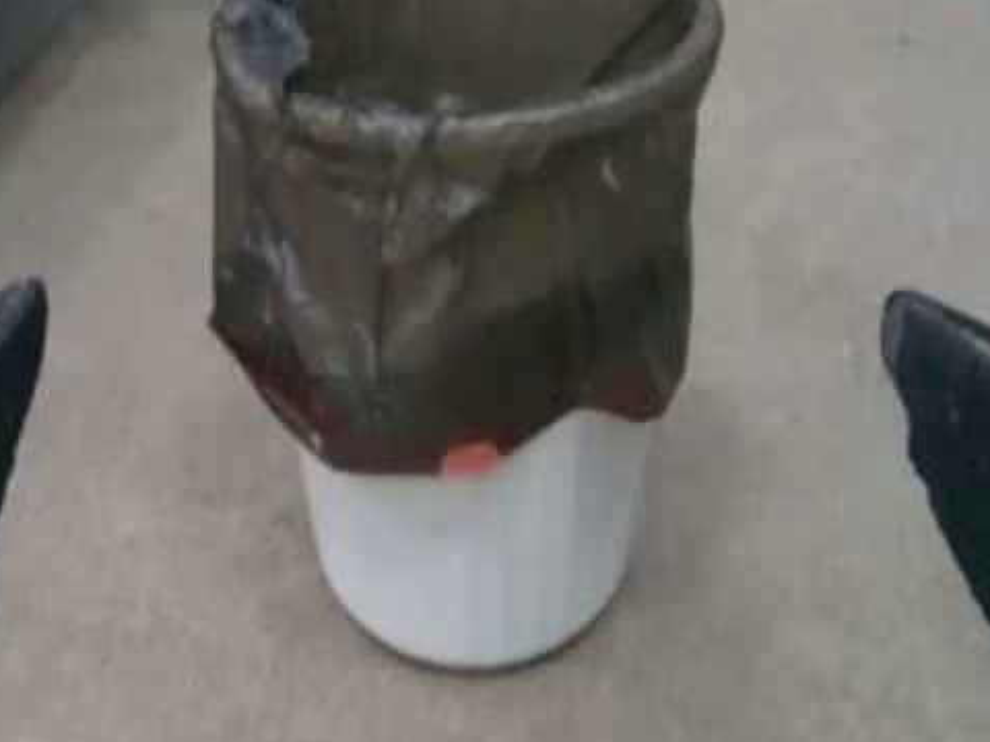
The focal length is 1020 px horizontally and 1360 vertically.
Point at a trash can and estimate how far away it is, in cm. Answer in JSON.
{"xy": [463, 376], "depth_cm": 44.7}
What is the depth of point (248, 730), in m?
0.52
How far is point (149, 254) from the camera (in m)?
0.92
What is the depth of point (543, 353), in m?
0.45
